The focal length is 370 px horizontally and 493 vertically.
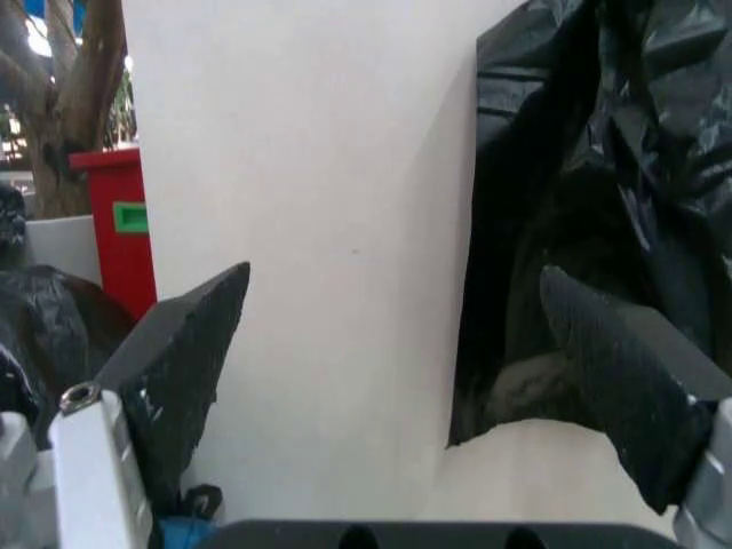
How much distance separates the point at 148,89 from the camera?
452mm

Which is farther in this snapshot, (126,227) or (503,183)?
(126,227)

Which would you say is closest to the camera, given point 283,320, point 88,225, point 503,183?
point 503,183

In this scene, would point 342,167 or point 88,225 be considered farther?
point 88,225

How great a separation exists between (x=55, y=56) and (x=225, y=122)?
0.612m

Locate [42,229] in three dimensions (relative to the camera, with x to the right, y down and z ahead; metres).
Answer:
(-0.579, -0.065, 0.657)

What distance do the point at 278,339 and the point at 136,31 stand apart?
1.104 ft

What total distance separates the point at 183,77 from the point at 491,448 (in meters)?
0.585

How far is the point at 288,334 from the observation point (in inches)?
20.80

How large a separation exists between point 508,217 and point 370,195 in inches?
6.82

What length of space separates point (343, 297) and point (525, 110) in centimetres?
28.4

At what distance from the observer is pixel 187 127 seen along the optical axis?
46.4cm

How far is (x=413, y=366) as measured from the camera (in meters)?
0.544

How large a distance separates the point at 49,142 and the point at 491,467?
978 millimetres

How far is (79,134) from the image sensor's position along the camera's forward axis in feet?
2.555

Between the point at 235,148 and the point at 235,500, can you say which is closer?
the point at 235,148

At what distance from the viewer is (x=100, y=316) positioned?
480 millimetres

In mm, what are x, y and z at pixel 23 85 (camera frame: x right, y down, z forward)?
(-683, -289, 733)

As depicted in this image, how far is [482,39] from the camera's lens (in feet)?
1.425

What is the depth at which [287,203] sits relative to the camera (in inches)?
19.22

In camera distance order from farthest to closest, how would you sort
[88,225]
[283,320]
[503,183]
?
[88,225], [283,320], [503,183]

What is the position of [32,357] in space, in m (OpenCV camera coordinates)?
(-0.326, 0.059, 0.359)

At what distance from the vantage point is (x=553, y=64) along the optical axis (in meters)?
0.403
